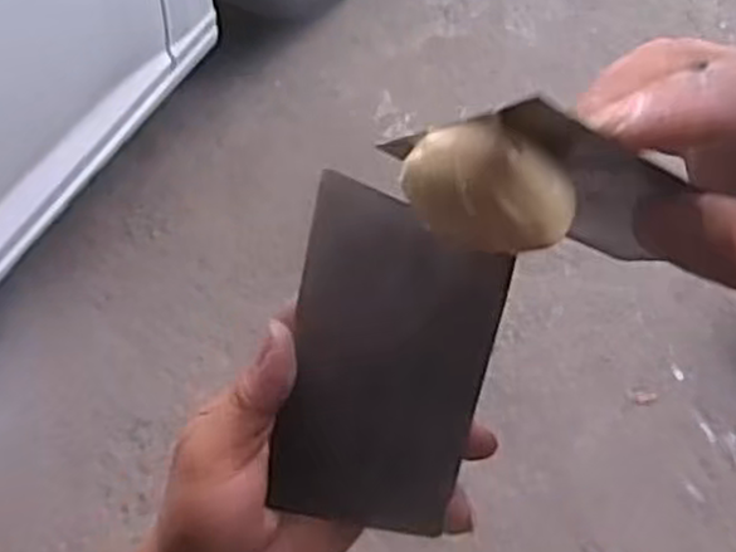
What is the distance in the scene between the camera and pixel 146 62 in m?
1.389

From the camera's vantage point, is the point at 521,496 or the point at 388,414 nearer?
the point at 388,414

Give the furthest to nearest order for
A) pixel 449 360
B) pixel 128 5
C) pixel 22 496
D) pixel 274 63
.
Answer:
pixel 274 63, pixel 22 496, pixel 128 5, pixel 449 360

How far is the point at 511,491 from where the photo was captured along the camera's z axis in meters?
1.410

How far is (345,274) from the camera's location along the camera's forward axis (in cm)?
34.2

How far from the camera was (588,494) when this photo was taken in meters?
1.420

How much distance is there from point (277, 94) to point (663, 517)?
101.2 centimetres

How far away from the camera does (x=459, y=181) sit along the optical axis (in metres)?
0.231

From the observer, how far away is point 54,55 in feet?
3.993

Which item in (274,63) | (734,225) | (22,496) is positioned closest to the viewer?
(734,225)

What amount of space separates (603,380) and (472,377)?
118.1 centimetres

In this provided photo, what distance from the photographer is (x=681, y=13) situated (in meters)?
1.696

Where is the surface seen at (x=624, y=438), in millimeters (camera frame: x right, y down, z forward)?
(403, 256, 1446)

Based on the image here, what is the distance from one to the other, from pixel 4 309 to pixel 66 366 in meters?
0.148

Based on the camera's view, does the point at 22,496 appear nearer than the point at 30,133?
No

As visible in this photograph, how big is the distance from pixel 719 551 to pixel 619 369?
311mm

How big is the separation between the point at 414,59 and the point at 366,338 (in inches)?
57.72

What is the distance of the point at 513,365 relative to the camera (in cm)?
146.4

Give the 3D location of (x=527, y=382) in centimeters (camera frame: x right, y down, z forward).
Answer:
(25.2, 16.9, 146.2)

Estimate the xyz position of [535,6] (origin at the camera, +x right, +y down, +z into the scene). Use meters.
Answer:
(0.322, -0.519, 1.767)

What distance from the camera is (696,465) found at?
143.1 centimetres

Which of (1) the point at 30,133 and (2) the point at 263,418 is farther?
(1) the point at 30,133

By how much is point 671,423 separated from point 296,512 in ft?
3.907
